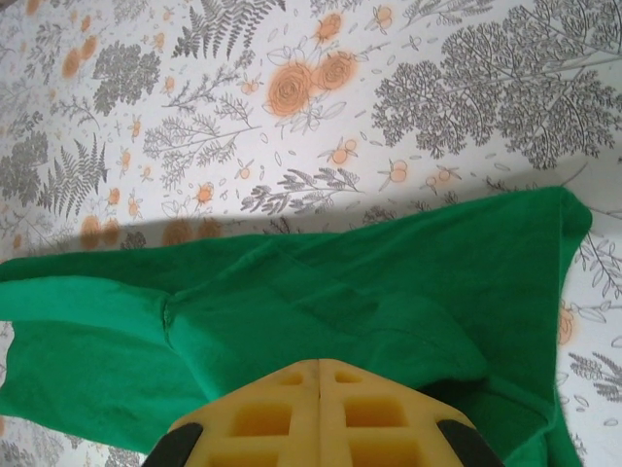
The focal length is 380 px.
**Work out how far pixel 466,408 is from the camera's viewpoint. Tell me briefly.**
Approximately 18.4 centimeters.

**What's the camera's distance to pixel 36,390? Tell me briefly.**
It's about 43.8 centimeters away.

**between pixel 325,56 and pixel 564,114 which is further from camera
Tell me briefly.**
Pixel 325,56 sits farther back.

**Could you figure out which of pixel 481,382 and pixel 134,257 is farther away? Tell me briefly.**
pixel 134,257

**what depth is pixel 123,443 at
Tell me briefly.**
35.1 centimeters or so.

